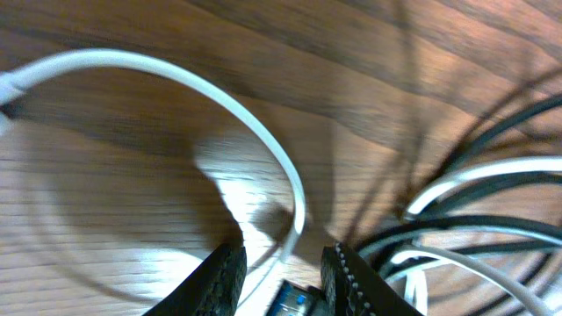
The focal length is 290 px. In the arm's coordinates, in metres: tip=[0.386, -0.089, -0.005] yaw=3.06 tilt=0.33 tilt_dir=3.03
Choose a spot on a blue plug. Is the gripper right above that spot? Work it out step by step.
Blue plug: pixel (294, 303)
Spot straight below the gripper: (275, 247)
Error right in the image ~ 0.007 m
Error up in the image ~ -0.029 m
Image right, in the arm's axes = (cos(yaw), sin(yaw)) = (cos(3.06), sin(3.06)) = (-0.997, 0.082)
Image up, in the arm's axes = (-sin(yaw), cos(yaw)) = (-0.082, -0.997)
Move = error right * image right + error up * image up = 0.007 * (-0.997, 0.082) + (-0.029) * (-0.082, -0.997) = (-0.005, 0.029) m
Target = tip + move = (0.386, -0.089) + (-0.005, 0.029) = (0.381, -0.060) m
Length of the move = sqrt((-0.005)**2 + 0.029**2) = 0.029 m
Lined up (within 0.02 m)? 0.029 >= 0.02, so no
